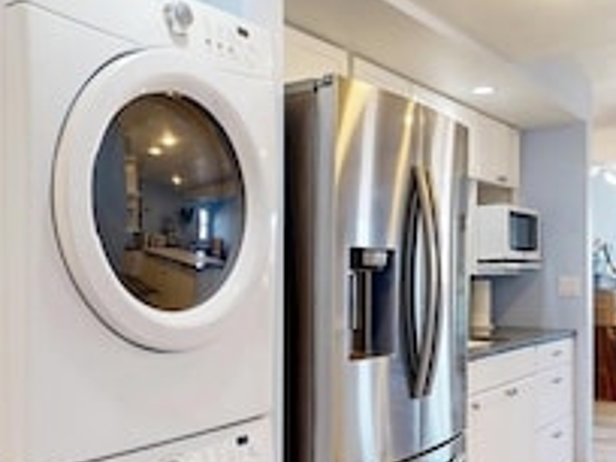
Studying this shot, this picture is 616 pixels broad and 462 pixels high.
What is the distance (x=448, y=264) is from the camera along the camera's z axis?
2.37 meters

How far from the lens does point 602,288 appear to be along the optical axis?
720cm

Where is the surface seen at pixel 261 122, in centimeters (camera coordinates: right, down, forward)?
(-11, -22, 155)

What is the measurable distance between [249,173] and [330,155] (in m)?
0.47

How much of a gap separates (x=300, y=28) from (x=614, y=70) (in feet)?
7.49

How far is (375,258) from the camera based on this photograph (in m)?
2.07

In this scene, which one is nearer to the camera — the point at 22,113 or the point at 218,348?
the point at 22,113

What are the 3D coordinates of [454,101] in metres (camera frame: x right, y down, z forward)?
(0.73, -0.67, 4.03)

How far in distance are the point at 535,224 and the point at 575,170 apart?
450 millimetres

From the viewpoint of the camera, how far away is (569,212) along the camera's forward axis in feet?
15.1

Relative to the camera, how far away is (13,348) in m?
1.11

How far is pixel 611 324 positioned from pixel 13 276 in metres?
6.81

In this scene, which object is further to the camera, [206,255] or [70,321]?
[206,255]

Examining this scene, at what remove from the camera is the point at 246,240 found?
1511 mm

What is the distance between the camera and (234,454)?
1484 mm

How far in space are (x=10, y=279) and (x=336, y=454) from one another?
3.66 feet

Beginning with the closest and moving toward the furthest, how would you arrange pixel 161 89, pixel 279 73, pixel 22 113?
1. pixel 22 113
2. pixel 161 89
3. pixel 279 73

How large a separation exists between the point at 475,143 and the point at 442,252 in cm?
198

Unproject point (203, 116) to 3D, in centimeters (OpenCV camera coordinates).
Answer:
(-22, -22, 145)

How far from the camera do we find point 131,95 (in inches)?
49.2

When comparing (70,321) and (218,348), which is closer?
(70,321)

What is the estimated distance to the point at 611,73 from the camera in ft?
14.5

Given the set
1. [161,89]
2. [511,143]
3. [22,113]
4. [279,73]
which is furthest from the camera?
[511,143]
